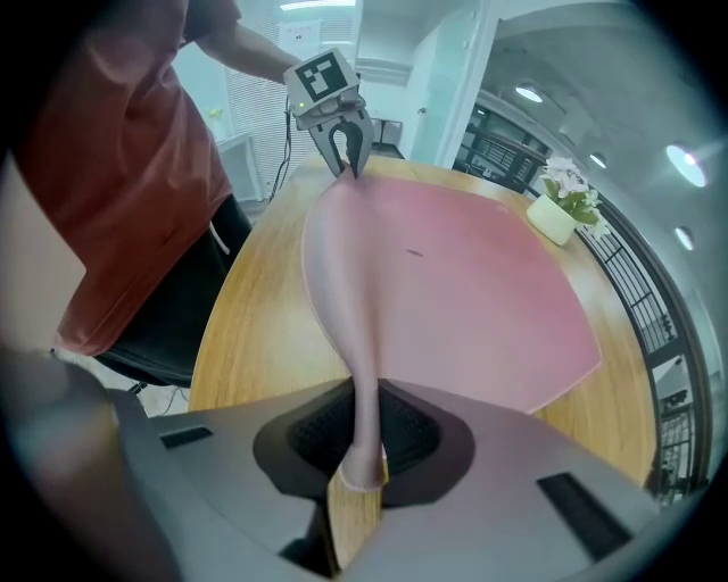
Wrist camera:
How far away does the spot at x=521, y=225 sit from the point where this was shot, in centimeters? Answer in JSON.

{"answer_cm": 28}

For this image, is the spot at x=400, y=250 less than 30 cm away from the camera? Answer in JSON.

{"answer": true}

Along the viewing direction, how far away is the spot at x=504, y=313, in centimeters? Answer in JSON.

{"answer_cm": 15}

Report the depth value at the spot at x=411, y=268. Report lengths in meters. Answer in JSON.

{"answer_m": 0.17}

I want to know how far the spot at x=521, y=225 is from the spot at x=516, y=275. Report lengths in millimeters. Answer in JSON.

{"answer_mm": 200}

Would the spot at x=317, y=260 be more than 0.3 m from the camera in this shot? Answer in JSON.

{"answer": false}

